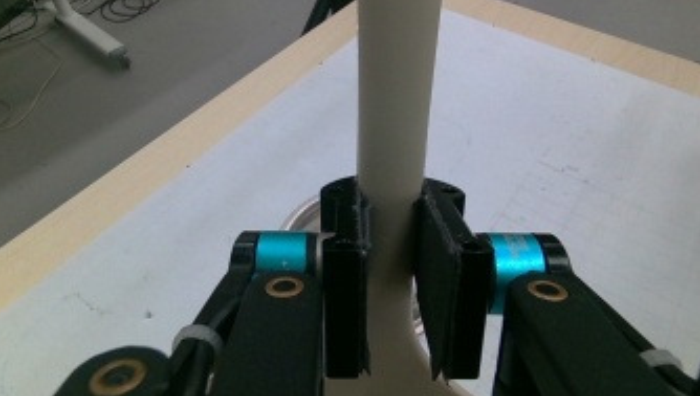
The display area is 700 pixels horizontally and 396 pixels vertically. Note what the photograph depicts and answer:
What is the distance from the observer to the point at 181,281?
1.155 ft

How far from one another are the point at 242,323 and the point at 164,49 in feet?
5.901

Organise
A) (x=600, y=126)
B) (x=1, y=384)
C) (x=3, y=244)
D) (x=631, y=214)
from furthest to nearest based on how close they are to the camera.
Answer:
1. (x=3, y=244)
2. (x=600, y=126)
3. (x=631, y=214)
4. (x=1, y=384)

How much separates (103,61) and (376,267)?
1.803 meters

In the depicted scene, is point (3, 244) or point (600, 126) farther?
point (3, 244)

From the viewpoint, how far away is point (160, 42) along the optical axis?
1663 mm

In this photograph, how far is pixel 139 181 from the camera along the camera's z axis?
41.7 cm

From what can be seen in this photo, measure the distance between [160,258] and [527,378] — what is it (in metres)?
0.348

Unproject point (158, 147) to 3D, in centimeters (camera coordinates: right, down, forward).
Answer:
(-18.9, -5.0, 44.4)

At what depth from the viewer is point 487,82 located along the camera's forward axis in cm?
51.2

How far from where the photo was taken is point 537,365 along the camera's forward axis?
61 mm

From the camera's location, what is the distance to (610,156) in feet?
1.446

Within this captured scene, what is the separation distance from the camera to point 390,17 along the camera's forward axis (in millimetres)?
80

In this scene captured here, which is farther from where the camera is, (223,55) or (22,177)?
(223,55)

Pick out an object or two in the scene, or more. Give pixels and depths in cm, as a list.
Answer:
- handle (401, 101): 8.6 cm

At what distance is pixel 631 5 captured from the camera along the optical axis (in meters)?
1.897

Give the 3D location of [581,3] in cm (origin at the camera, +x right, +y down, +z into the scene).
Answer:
(97.2, -81.9, 190.6)

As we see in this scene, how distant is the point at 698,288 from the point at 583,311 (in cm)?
37.6
